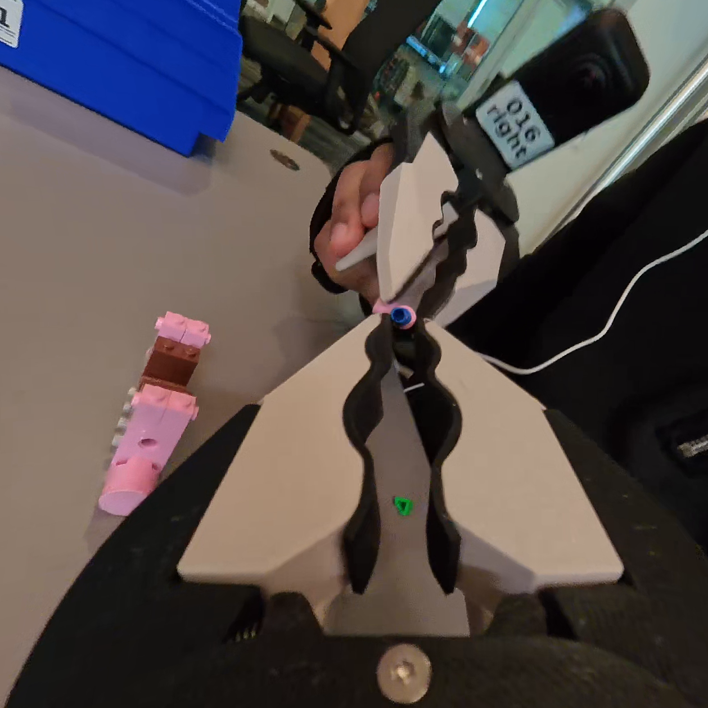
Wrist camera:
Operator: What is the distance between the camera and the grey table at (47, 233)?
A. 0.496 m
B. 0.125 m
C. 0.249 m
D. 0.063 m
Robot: C
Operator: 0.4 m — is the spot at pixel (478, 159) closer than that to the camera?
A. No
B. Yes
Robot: B
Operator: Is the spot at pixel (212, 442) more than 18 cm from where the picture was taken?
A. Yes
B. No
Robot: B
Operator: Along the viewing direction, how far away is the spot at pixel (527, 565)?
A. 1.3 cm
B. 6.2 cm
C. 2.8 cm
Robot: B
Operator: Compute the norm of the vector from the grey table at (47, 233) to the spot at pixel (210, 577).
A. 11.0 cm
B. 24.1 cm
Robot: B
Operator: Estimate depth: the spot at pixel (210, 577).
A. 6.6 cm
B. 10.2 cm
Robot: A
